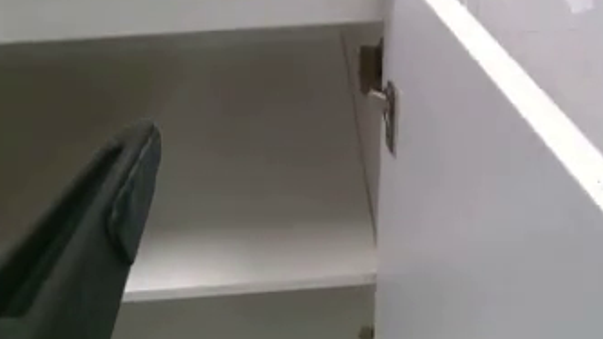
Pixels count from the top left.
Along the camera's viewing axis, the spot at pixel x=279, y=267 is 24.2 inches out.
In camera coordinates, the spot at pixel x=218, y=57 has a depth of 34.5 inches.
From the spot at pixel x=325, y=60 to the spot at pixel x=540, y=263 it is 25.2 inches.
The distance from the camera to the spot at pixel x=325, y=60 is 33.5 inches.
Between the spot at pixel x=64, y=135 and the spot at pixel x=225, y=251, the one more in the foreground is the spot at pixel x=225, y=251.
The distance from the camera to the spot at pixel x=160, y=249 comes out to 25.3 inches.
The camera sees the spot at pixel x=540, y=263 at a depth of 9.7 inches.
